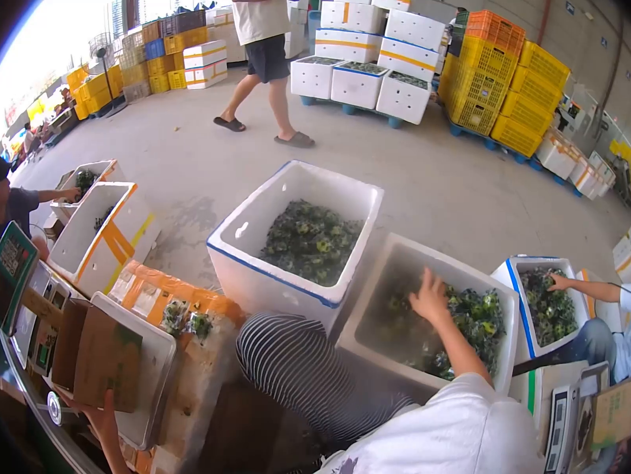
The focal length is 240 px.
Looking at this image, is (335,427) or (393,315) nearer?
(335,427)

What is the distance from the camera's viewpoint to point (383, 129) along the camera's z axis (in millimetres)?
1640

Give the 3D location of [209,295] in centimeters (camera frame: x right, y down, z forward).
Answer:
(-26.7, 14.5, 55.2)

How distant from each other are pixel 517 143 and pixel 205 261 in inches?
94.45

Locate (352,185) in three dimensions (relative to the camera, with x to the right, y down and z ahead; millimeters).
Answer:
(126, -180, 820)

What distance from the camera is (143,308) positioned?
49.3 cm

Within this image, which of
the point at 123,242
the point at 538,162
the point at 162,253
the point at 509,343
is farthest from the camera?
the point at 538,162

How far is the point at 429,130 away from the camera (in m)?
1.72

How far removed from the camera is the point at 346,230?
892mm

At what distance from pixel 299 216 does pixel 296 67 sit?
4.318ft

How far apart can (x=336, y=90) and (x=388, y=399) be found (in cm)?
182.5

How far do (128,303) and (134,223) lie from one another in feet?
1.41

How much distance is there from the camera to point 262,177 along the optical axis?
1.38 metres

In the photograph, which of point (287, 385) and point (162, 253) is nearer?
point (287, 385)

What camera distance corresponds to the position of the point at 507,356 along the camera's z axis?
0.43 meters

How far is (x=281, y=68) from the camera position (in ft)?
3.27

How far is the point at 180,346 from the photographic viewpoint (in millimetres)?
448

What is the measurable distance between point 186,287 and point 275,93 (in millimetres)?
1126

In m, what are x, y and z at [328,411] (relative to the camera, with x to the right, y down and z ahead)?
(0.020, 0.342, 0.387)

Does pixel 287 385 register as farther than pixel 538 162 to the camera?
No

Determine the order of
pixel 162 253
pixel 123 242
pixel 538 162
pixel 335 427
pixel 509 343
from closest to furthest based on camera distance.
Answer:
pixel 335 427 < pixel 509 343 < pixel 123 242 < pixel 162 253 < pixel 538 162

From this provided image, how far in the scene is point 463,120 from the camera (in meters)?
1.56

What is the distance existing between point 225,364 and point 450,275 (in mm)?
672
